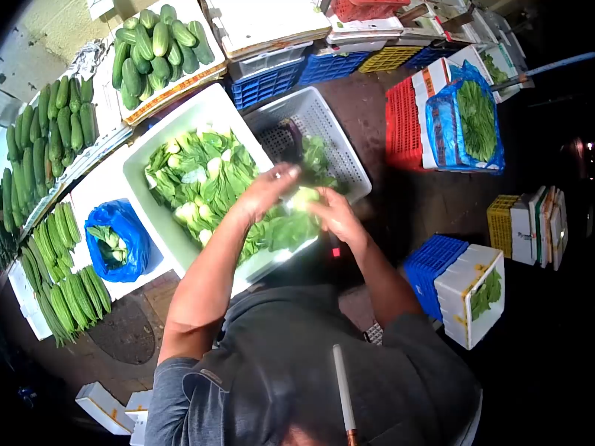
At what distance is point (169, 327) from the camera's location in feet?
0.943

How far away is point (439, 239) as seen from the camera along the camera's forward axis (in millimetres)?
1476

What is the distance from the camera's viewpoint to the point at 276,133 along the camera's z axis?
1266 mm

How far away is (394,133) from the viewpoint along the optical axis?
132.6 cm

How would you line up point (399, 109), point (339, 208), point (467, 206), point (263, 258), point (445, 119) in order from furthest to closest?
point (467, 206) → point (399, 109) → point (445, 119) → point (263, 258) → point (339, 208)

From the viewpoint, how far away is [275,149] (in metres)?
1.273

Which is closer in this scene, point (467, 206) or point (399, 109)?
point (399, 109)

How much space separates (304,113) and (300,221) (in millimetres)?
946

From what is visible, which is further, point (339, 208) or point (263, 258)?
point (263, 258)

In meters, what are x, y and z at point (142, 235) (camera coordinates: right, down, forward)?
(-0.583, 0.051, 0.710)

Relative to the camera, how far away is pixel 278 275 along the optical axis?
730 millimetres

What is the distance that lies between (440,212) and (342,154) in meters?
1.047

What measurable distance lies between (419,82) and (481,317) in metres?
1.672

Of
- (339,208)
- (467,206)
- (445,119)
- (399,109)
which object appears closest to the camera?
(339,208)

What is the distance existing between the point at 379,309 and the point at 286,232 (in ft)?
0.812

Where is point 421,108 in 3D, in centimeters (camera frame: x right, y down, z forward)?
(68.7, -63.6, 101.6)

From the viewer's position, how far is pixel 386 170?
4.773ft

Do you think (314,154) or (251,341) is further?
(314,154)

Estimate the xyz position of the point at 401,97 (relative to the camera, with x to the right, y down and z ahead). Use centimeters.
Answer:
(67.6, -82.4, 121.5)

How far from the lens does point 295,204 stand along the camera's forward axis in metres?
0.475

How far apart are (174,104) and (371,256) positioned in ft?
3.002

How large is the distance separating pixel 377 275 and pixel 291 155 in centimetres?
100.6

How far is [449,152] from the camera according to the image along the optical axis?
89.3 centimetres
